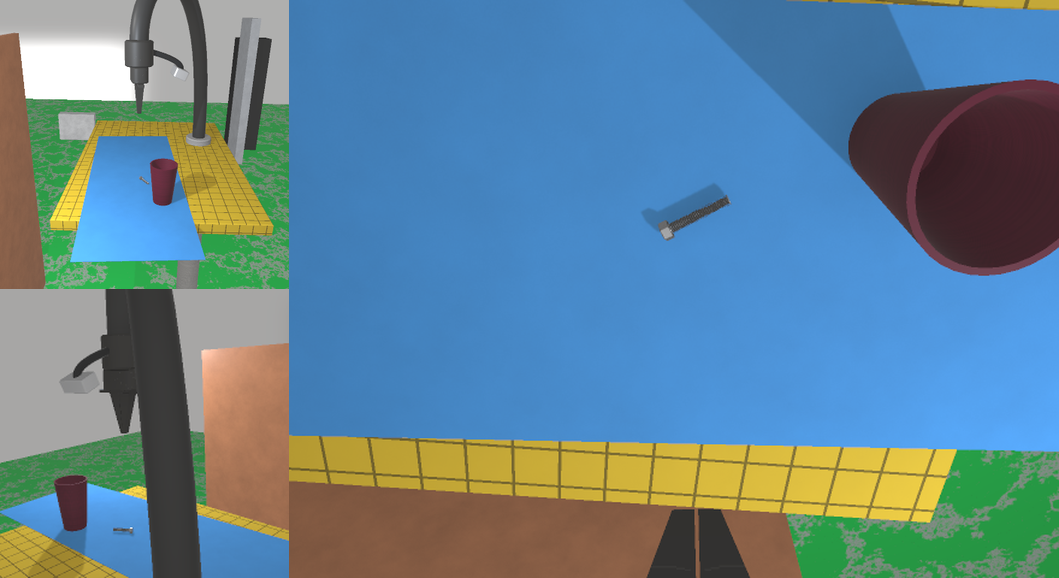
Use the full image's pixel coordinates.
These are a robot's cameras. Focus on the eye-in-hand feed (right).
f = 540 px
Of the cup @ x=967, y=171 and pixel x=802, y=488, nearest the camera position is the cup @ x=967, y=171.
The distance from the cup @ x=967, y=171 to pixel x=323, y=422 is 0.395 m.
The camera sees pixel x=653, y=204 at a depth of 0.290 m.
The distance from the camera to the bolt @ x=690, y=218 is 0.286 m.
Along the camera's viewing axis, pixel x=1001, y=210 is 0.222 m out.
